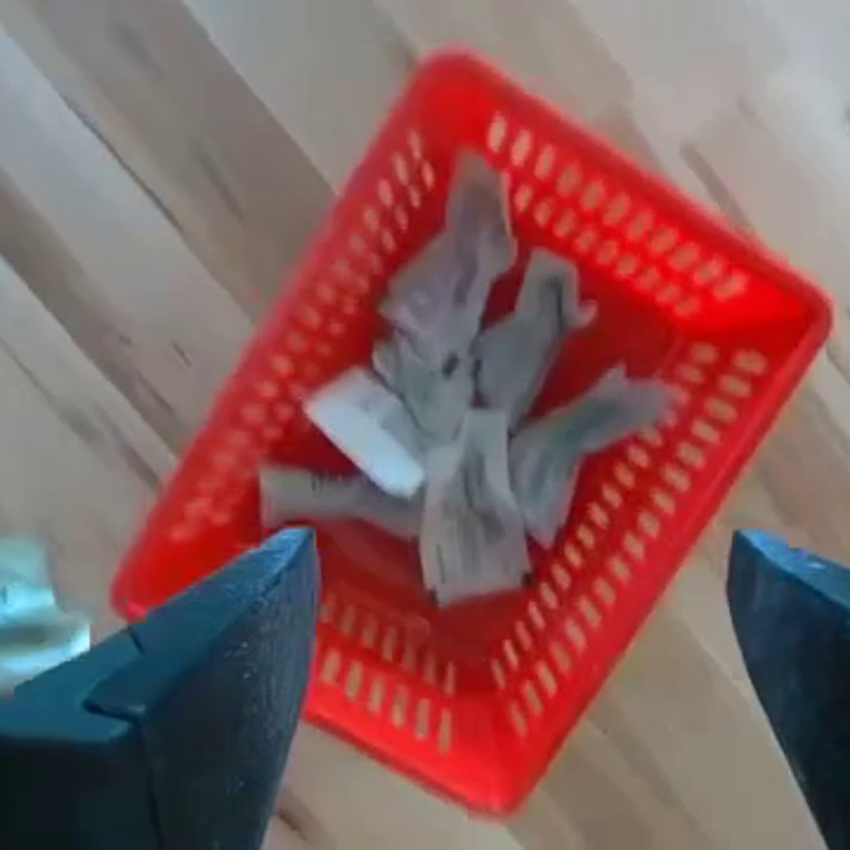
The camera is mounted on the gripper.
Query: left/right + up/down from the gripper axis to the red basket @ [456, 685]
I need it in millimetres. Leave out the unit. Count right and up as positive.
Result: [-13, -98]
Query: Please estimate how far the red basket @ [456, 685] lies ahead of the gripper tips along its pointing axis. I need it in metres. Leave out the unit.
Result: 0.093
